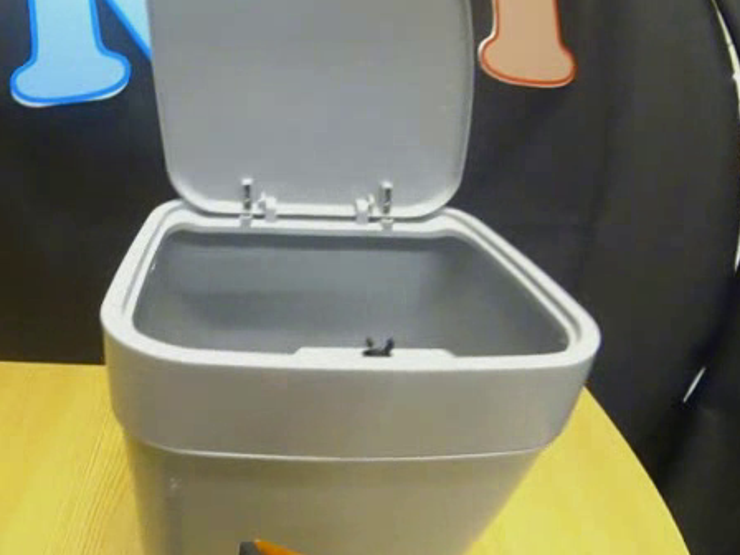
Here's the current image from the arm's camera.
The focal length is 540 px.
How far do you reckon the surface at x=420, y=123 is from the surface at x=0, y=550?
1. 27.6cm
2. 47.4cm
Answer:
2.
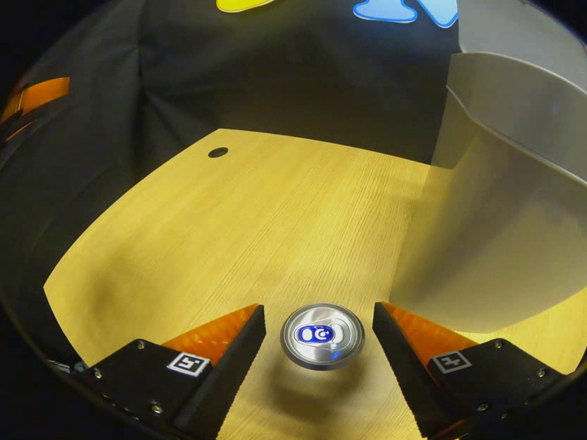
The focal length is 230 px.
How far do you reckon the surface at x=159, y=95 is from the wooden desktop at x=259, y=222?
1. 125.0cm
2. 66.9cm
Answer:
2.
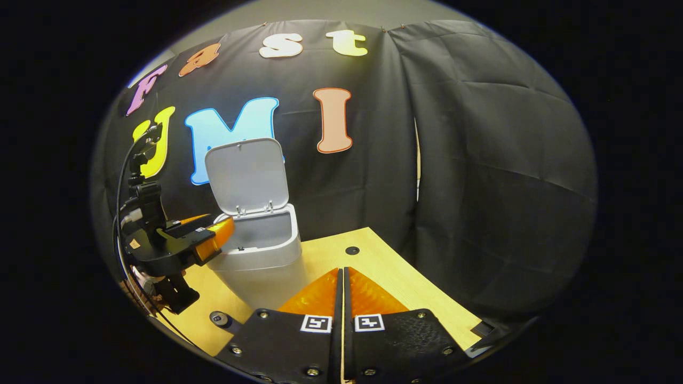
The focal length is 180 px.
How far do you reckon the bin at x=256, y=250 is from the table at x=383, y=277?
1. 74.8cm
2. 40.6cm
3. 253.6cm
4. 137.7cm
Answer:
2.
